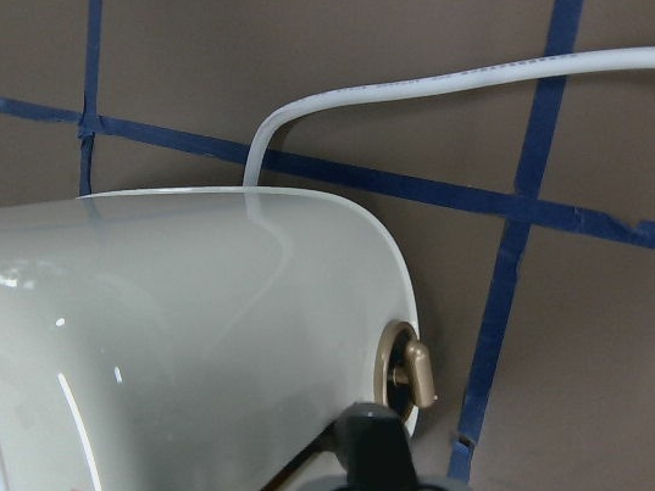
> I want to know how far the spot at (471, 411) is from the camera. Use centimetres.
Around 24.7 centimetres.
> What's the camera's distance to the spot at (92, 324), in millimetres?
Around 125 millimetres.
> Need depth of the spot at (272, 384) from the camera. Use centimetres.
Around 14.9 centimetres.
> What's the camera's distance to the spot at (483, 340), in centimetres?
Around 24.0 centimetres.
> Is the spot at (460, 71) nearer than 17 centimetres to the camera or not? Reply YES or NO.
NO.
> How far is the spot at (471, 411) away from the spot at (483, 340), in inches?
Around 1.3 inches.
